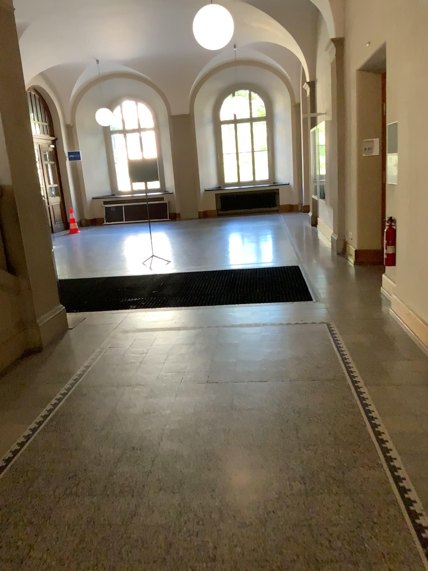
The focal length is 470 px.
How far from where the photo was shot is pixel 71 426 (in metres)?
2.99

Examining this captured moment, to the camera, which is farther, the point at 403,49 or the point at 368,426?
the point at 403,49

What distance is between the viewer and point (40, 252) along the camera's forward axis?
4570 mm

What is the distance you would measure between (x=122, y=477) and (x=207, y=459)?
45cm

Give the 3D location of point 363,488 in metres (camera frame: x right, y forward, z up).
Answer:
(0.71, 2.24, -0.99)

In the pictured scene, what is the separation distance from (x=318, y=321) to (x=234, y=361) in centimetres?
120

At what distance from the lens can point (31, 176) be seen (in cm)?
431

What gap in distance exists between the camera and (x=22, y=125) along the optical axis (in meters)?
4.23

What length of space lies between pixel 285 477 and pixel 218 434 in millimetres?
544

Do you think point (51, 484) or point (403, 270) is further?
point (403, 270)

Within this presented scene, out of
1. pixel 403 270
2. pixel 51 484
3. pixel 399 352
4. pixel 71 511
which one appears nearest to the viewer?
pixel 71 511

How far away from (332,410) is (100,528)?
153cm

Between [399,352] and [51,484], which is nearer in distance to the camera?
[51,484]

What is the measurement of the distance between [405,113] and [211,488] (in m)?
3.29

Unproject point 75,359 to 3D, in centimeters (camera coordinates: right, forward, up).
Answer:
(-119, 411, -69)

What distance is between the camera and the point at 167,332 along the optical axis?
15.1 ft

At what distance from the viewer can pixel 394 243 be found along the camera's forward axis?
4461 millimetres

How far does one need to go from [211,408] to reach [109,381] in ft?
3.05

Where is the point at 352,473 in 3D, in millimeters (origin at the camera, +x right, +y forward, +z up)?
(690, 2352, -960)

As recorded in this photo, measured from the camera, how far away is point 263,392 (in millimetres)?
3260

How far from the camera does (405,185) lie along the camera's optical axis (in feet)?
13.4

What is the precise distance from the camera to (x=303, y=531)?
2.01m

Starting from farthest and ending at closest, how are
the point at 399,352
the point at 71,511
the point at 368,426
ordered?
the point at 399,352
the point at 368,426
the point at 71,511
